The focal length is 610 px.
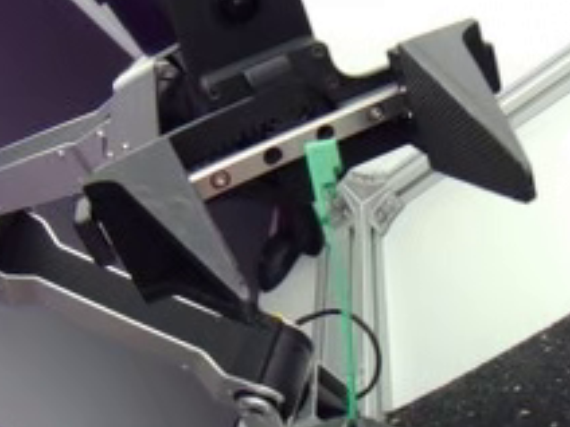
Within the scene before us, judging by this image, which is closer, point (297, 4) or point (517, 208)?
point (297, 4)

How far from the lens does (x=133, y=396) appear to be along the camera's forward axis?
1592mm

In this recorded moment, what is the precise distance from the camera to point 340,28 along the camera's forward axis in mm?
750

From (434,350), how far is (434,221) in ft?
0.69

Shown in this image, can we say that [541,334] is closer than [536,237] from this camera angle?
Yes

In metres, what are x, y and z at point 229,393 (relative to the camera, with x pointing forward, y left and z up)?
(0.488, 0.047, -0.147)

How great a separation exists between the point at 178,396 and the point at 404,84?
5.421 feet

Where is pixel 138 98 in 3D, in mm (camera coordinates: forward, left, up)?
(311, 77, 61)

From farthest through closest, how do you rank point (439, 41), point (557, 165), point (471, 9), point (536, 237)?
1. point (471, 9)
2. point (557, 165)
3. point (536, 237)
4. point (439, 41)

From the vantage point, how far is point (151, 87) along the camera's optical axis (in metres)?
0.30

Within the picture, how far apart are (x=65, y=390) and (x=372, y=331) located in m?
1.10

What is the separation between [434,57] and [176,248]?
10.0 cm

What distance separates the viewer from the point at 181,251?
164mm

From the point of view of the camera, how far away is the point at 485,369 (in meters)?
0.48

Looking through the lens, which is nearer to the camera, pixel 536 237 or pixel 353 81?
pixel 353 81

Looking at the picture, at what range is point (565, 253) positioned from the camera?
52.2 centimetres

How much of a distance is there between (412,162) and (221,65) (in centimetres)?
62.1

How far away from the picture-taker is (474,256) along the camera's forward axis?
0.63 meters

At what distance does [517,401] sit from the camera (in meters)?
0.43

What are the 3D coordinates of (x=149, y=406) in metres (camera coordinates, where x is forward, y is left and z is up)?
(1.616, 0.388, -0.529)

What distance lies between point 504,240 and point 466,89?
0.47 meters

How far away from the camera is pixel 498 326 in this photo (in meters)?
0.53

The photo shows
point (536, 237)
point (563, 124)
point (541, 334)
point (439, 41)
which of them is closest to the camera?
point (439, 41)
